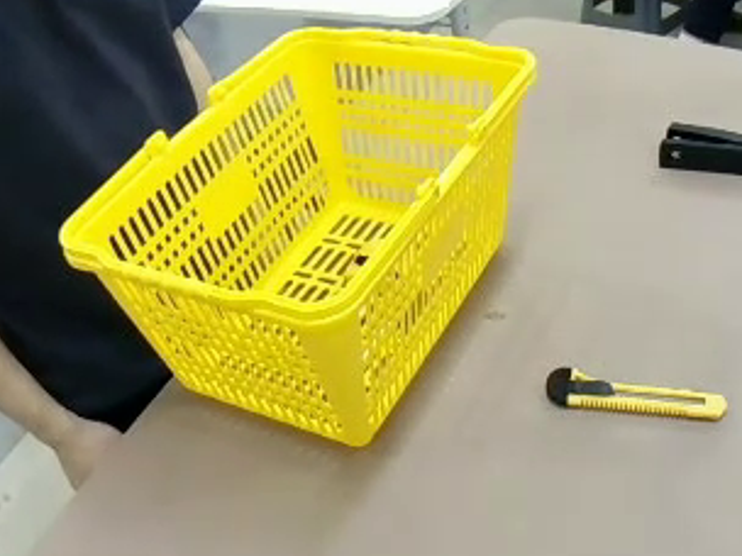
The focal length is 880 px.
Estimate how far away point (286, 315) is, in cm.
53.8
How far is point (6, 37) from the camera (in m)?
0.658
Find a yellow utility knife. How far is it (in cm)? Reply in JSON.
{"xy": [577, 391], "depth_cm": 69.8}
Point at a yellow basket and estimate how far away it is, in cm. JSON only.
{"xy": [294, 245], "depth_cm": 84.5}
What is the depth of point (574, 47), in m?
1.092
